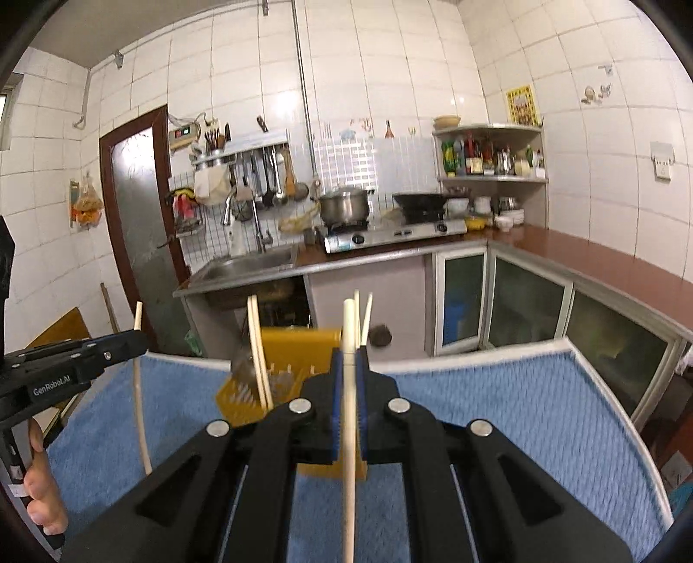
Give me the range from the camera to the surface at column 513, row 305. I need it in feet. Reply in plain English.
3.6 feet.

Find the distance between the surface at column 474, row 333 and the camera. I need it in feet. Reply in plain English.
Maybe 4.6 feet.

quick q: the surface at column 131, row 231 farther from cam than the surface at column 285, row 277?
yes

